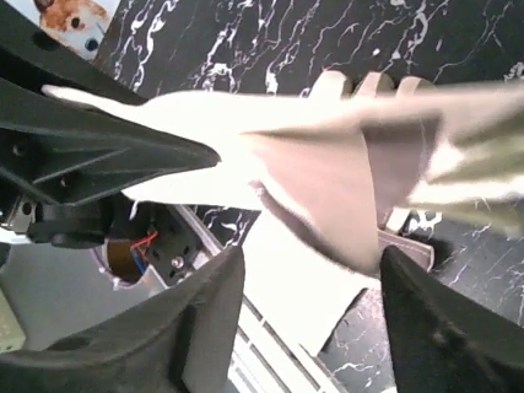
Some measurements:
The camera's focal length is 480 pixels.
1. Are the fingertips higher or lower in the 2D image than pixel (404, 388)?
higher
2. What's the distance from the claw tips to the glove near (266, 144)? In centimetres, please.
about 6.4 cm
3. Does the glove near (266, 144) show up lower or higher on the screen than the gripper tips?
higher
